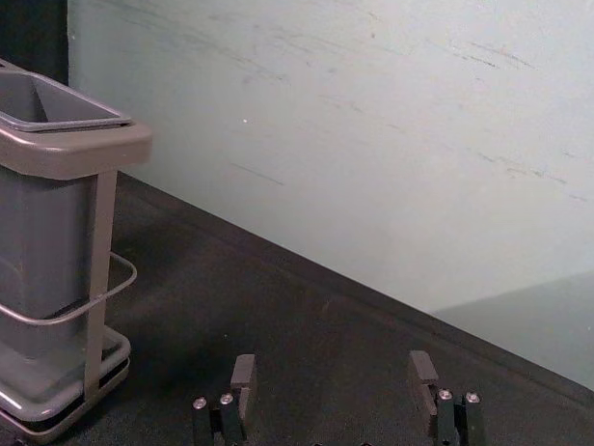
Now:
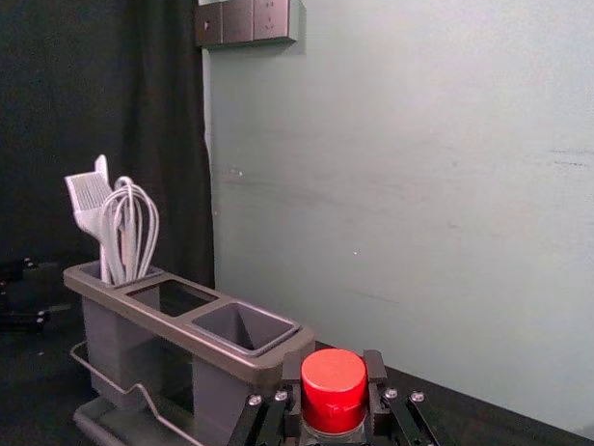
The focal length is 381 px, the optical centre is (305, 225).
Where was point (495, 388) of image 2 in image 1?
[356, 277]
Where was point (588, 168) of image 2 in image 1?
[499, 70]
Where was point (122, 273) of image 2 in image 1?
out of view
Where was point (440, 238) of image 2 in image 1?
[339, 120]
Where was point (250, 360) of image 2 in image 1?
[18, 134]
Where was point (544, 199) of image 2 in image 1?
[450, 95]
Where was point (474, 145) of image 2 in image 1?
[399, 17]
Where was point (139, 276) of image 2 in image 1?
out of view
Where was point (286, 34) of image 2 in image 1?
out of view
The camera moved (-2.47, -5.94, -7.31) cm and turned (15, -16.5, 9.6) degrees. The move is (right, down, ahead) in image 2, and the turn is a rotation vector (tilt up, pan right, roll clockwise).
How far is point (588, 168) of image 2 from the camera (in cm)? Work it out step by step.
Match in image 1: (499, 70)
Lens distortion: small
With the camera's turn undone = (499, 70) rotated by (-15, 16.5, -9.6) degrees = (612, 116)
Parallax in y = 116 - 168 = -52 px
Pixels from centre = 116 - 225 = -109 px
Depth = (focal length × move down - pixels from centre × move ahead) / parallax = (381 × (-5.94) - (-109) × (-7.31)) / (-52) = (-2263.14 - 796.79) / (-52) = -3059.93 / (-52) = 58.8 cm
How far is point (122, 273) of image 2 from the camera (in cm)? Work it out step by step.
Match in image 1: out of view, so can't triangulate
Depth ≈ 33.0 cm
